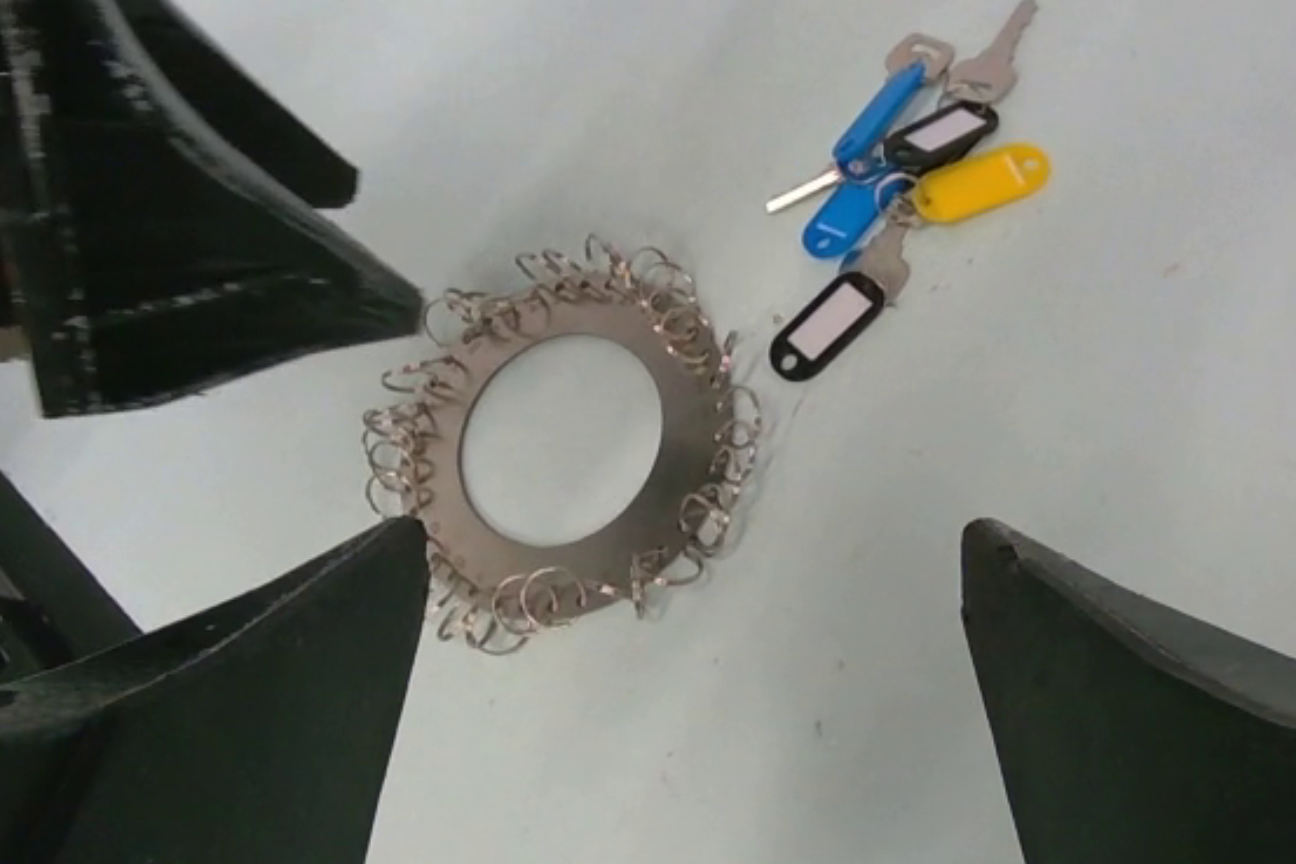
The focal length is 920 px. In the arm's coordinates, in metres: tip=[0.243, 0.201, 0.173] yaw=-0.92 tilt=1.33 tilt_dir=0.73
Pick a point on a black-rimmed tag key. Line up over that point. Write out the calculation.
Black-rimmed tag key: at (959, 125)
Where the gripper would land: (859, 687)
Error right in the picture ≈ 0.054 m
Error up in the picture ≈ 0.195 m
Picture right, in the arm's axes = (cos(yaw), sin(yaw)) = (cos(-0.92), sin(-0.92)) = (0.606, -0.796)
Picture up, in the arm's axes = (-sin(yaw), cos(yaw)) = (0.796, 0.606)
Move = error right × picture right + error up × picture up = 0.054 × (0.606, -0.796) + 0.195 × (0.796, 0.606) = (0.188, 0.075) m
Target = tip + move = (0.243, 0.201) + (0.188, 0.075) = (0.431, 0.276) m
Length of the move = √(0.188² + 0.075²) = 0.202 m
Lined up already (within 0.02 m)? 0.202 ≥ 0.02, so no
